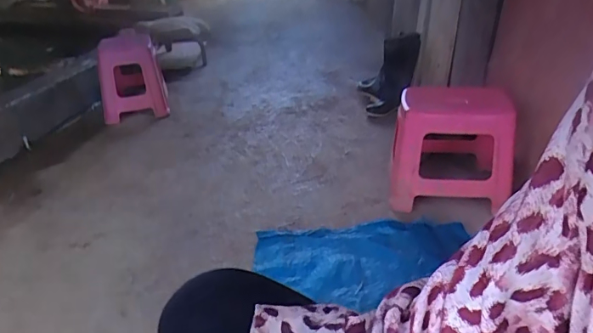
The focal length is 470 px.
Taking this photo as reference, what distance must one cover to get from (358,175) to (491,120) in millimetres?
500

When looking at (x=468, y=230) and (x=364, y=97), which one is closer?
(x=468, y=230)

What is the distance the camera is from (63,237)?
141.0cm

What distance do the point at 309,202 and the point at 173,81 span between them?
147.2cm

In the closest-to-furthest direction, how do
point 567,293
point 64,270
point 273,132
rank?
1. point 567,293
2. point 64,270
3. point 273,132

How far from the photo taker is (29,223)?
1.39 metres

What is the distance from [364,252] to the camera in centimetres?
121.3

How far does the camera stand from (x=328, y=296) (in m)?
1.13

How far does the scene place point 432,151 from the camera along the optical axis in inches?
61.56

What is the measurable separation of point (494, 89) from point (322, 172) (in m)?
0.61

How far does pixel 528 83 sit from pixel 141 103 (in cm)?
162.1

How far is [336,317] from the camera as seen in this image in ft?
1.21

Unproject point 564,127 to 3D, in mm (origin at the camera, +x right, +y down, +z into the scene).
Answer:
(147, -21, 259)

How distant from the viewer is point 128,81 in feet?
8.18

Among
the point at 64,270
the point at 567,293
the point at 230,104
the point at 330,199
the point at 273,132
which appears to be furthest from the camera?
the point at 230,104

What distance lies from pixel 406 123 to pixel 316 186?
1.356ft

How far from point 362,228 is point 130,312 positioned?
0.61 m

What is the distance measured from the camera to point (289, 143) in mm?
1853

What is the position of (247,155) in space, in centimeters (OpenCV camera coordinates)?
(-18.1, -3.9, 175.1)

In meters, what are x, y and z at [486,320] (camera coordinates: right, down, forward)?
(0.114, 0.093, 0.284)

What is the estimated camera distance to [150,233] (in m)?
1.36

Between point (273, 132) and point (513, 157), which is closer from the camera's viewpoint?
point (513, 157)

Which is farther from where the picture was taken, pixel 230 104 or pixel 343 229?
pixel 230 104
